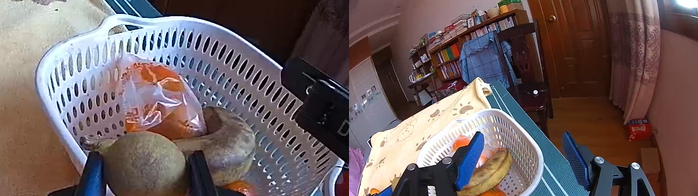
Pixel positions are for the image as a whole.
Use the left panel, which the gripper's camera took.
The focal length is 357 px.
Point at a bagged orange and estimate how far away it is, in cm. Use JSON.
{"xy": [161, 102], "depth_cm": 20.2}
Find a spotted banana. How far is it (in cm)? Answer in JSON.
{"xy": [228, 144], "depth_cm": 18.5}
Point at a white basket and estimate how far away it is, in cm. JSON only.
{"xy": [68, 94], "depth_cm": 22.4}
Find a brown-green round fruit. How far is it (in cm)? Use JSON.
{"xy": [145, 169], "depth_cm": 10.8}
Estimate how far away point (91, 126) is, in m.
0.243
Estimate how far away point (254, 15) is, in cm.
156.3
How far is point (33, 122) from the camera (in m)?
0.244
